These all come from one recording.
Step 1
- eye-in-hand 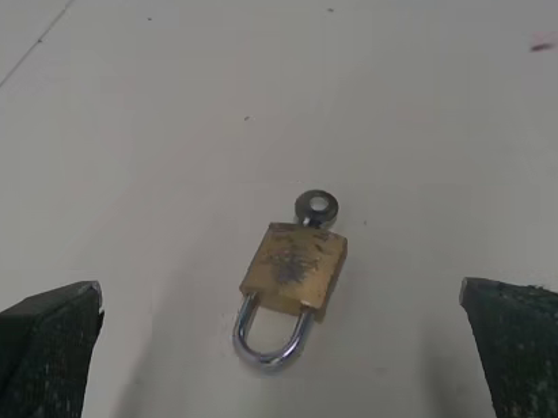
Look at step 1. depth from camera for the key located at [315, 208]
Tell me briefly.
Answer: 6.2 inches from the camera.
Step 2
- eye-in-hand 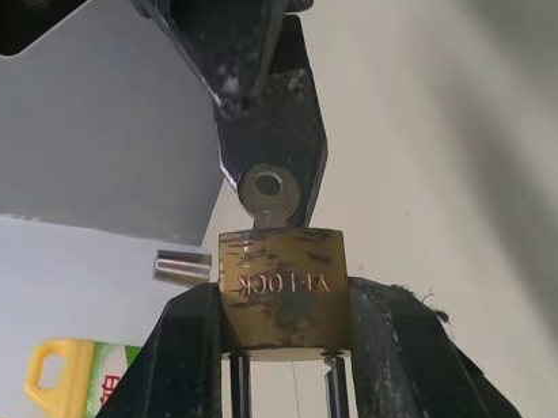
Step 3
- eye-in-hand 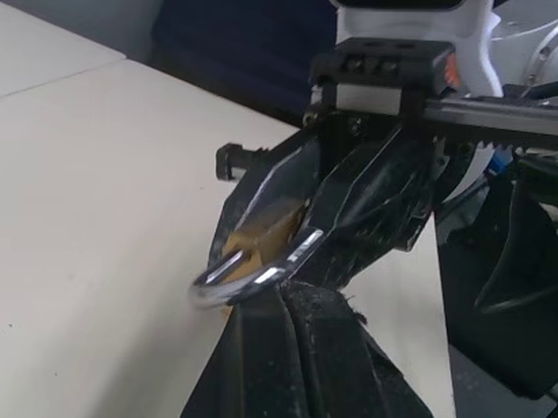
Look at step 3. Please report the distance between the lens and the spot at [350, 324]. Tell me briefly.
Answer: It's about 3.0 inches away.
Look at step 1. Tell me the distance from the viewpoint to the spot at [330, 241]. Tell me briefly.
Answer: 5.6 inches from the camera.
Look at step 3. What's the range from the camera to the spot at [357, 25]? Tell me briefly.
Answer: 6.7 inches from the camera.
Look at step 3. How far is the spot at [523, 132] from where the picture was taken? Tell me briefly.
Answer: It's 5.5 inches away.
